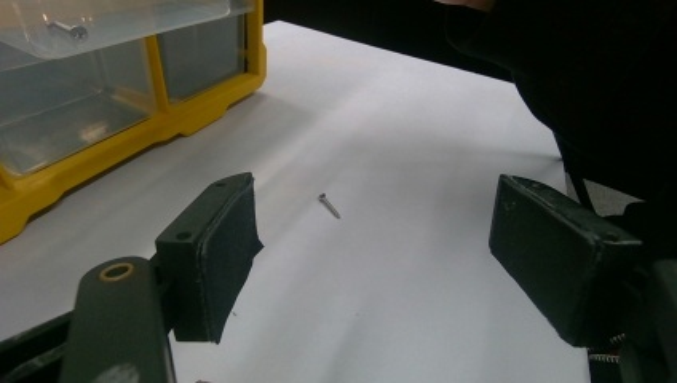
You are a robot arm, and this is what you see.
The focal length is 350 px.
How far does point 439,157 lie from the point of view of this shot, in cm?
34.8
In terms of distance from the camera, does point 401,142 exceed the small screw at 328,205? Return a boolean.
True
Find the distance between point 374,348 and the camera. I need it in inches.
7.4
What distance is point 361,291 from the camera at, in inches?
8.5
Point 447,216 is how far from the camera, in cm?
28.0
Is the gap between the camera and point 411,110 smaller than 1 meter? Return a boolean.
True
